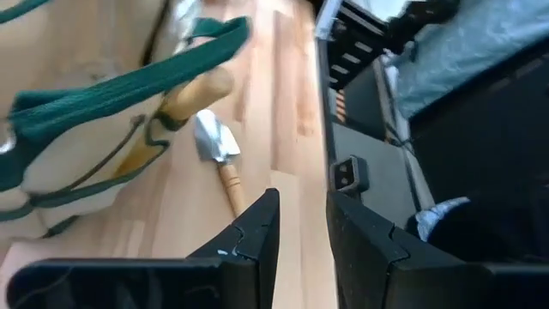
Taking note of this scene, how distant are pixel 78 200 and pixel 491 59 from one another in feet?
6.99

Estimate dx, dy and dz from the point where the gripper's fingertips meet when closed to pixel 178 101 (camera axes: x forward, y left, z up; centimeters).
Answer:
(7.2, 7.4, 5.5)

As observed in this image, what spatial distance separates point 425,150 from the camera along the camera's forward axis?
2057 mm

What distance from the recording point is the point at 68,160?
0.486ft

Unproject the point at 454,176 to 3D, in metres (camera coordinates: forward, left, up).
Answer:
(1.833, -1.181, -0.130)

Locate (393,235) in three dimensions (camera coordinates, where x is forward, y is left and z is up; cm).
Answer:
(6.7, -2.8, -1.9)

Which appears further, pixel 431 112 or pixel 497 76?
pixel 431 112

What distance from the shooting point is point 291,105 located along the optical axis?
44.7 centimetres

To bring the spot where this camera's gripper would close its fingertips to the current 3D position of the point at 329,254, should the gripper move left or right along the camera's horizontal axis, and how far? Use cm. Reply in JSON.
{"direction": "right", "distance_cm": 6.0}

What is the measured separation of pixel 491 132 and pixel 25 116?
209.0 centimetres

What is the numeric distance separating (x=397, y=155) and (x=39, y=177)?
2.22 metres

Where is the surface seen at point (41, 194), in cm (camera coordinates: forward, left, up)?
(15.0, 12.8, -2.1)

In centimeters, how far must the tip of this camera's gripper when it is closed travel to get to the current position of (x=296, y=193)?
27.0

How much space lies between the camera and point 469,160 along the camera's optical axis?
69.02 inches

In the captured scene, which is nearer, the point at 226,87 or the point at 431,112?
the point at 226,87

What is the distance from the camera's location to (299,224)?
36.0cm

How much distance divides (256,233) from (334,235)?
0.03 m

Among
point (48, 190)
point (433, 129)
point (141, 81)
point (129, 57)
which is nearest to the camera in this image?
point (141, 81)

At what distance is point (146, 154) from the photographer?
0.20 m

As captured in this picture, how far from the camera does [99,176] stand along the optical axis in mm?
175

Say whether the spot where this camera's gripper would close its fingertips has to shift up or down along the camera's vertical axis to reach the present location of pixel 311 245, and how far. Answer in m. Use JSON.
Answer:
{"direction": "down", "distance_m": 0.095}

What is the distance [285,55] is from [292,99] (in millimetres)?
98

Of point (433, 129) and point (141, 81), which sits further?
point (433, 129)

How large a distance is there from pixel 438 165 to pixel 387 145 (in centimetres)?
37.0

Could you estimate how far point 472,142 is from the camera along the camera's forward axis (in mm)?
1758

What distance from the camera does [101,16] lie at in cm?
23.2

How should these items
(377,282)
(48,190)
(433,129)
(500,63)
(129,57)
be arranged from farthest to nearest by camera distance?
(433,129) > (500,63) > (129,57) > (48,190) > (377,282)
